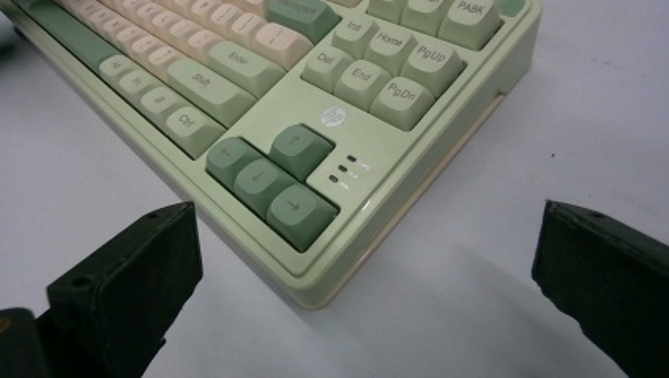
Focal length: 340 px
> Which is the more distant of the arrow keys located at x=269, y=178 and the spot at pixel x=269, y=71?
The spot at pixel x=269, y=71.
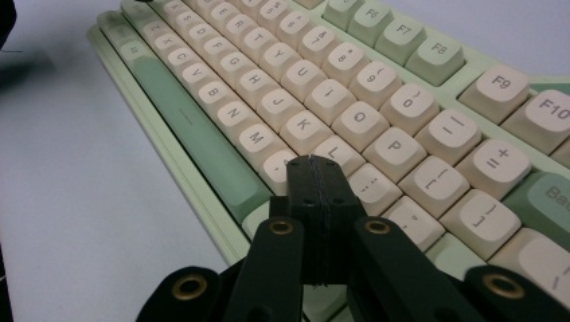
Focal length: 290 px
> Which is the more distant of the keyboard located at x=323, y=81 and the spot at pixel x=254, y=208?
The keyboard located at x=323, y=81.
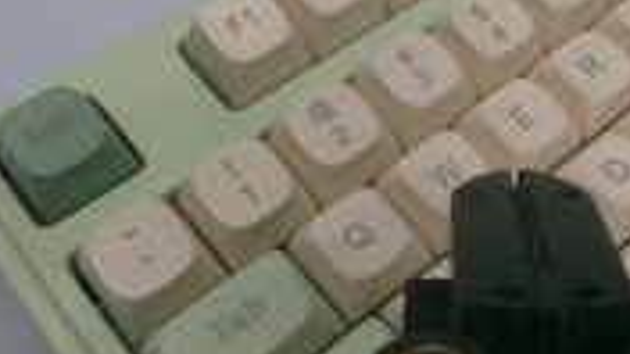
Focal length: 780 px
> Which is the more distant of the spot at pixel x=424, y=341 and the spot at pixel x=488, y=12?
The spot at pixel x=488, y=12.
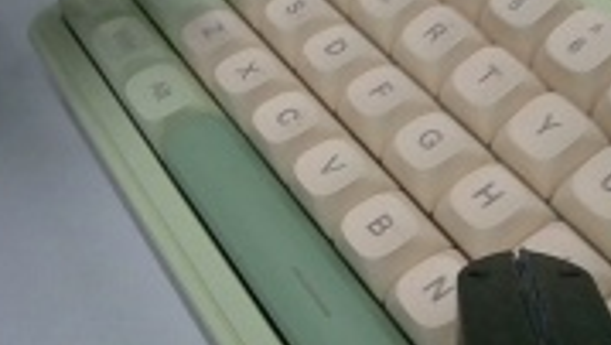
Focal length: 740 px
> Which is the more distant of the spot at pixel x=353, y=18 and the keyboard located at x=551, y=114?
The spot at pixel x=353, y=18.
